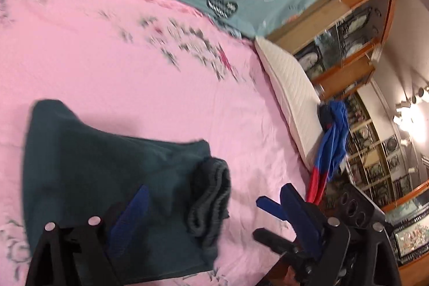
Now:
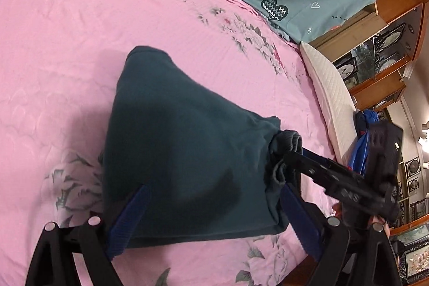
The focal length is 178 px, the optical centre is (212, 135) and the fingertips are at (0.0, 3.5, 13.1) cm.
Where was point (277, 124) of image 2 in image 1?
[203, 151]
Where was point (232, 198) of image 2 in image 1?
[148, 245]
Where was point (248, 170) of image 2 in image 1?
[160, 215]
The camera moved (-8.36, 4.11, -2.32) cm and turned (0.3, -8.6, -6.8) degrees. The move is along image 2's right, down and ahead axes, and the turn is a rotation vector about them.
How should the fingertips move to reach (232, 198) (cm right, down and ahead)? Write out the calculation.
In image 1: (148, 245)
Lens distortion: too large to triangulate
Depth by eye ~ 17.9 cm
Right of the camera ~ 2.1 cm
Down from the camera ~ 6.6 cm
From the fingertips = (right, down, depth) - fingertips = (2.1, 6.6, 17.9) - (0.0, 3.5, 13.1) = (2.1, 3.1, 4.8) cm
Would the fingertips close on that exact spot? no
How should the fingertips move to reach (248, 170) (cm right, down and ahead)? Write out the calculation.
In image 1: (160, 215)
Lens distortion: too large to triangulate
Depth by eye ~ 20.5 cm
Right of the camera = (x - centre x) * depth / focal length = (248 - 212) * 20.5 / 178 = 4.1 cm
Down from the camera = (y - centre y) * depth / focal length = (170 - 135) * 20.5 / 178 = 4.0 cm
From the fingertips = (right, down, depth) - fingertips = (4.1, 4.0, 20.5) - (0.0, 3.5, 13.1) = (4.1, 0.5, 7.4) cm
Would the fingertips close on that exact spot? no
